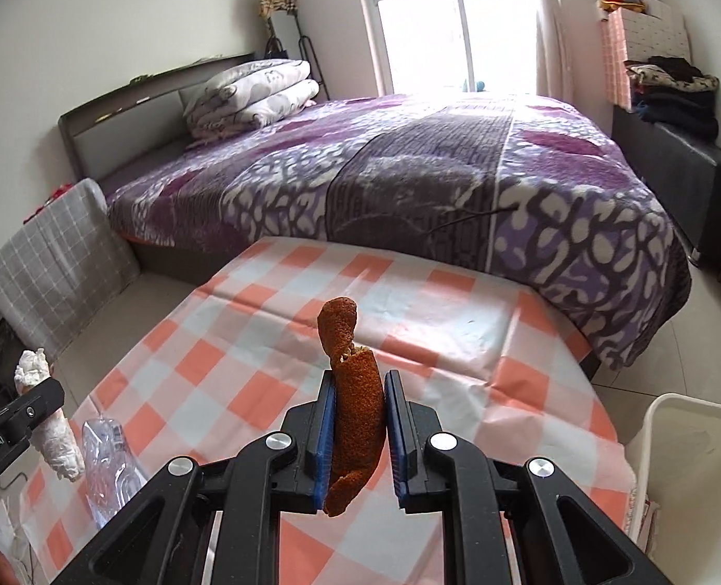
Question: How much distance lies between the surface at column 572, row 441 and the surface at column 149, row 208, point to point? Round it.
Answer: 112 centimetres

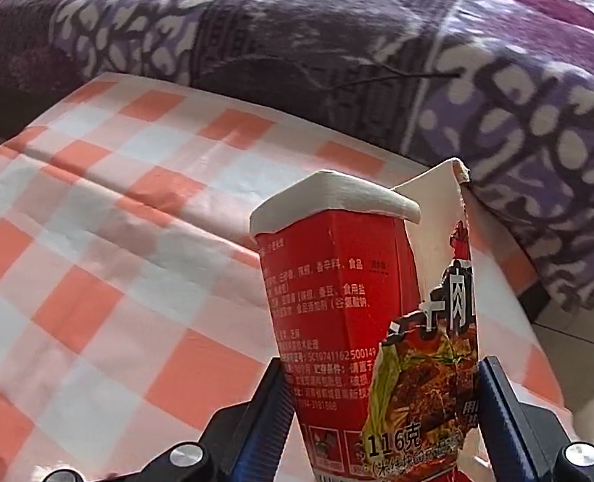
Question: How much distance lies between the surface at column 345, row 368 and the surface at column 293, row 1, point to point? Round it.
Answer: 45 centimetres

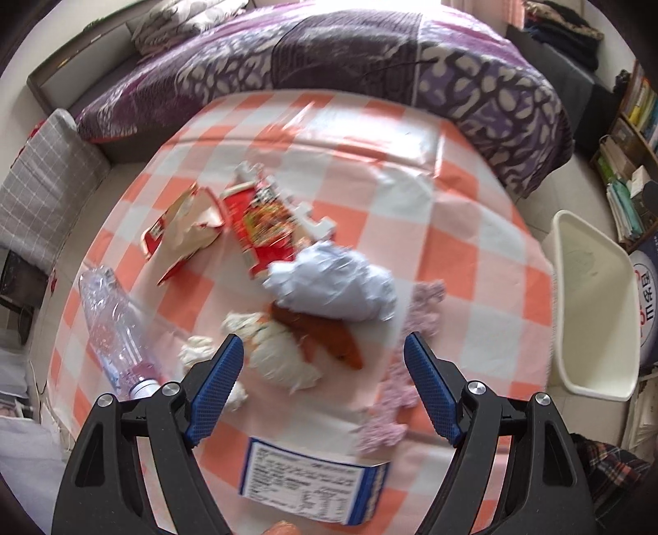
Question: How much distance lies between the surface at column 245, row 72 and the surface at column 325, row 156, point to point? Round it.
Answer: 33 centimetres

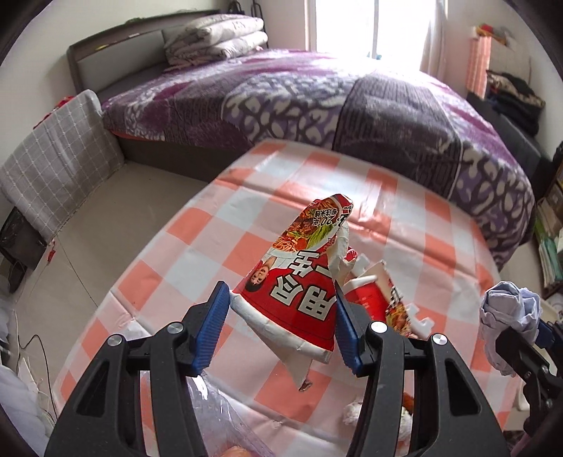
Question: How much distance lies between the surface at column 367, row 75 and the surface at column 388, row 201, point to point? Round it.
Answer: 55 centimetres

